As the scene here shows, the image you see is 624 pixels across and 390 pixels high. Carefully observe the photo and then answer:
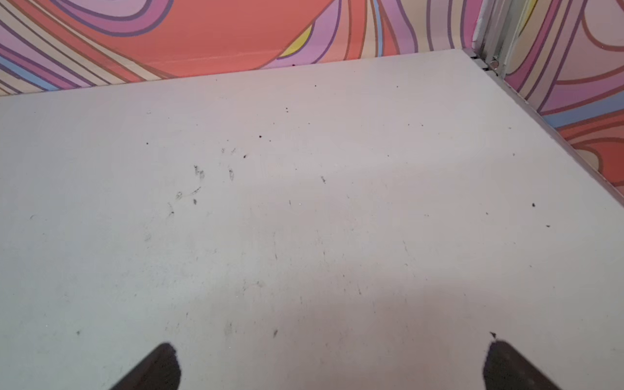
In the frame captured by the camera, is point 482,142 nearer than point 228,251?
No

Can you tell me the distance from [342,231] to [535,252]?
12.5cm

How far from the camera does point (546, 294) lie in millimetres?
188

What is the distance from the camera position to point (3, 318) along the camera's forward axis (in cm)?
20.3

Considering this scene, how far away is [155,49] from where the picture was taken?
1.273 feet

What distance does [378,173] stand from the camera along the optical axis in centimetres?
26.0

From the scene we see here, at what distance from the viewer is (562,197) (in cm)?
23.2

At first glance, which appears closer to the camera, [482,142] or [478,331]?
[478,331]

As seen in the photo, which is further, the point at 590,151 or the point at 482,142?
the point at 590,151

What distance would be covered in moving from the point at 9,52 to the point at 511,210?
527 millimetres

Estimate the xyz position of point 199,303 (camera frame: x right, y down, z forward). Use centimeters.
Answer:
(-6.5, 5.9, 20.0)

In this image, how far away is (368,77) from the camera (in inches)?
13.94

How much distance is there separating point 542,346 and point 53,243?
0.307 meters

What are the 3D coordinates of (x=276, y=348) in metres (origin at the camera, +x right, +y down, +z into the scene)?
(-0.018, 0.076, 0.181)

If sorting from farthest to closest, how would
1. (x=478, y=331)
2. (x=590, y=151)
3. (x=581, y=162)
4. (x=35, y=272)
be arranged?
(x=590, y=151)
(x=581, y=162)
(x=35, y=272)
(x=478, y=331)

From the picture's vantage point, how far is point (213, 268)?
215 mm

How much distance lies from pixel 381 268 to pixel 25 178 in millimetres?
293

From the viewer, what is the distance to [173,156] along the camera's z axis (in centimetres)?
28.7

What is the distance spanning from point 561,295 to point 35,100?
49.4 centimetres

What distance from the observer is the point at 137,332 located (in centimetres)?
19.2

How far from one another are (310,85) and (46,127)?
0.258m

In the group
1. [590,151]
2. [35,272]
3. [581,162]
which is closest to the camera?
[35,272]

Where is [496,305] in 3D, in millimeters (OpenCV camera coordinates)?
(106, 59, 186)
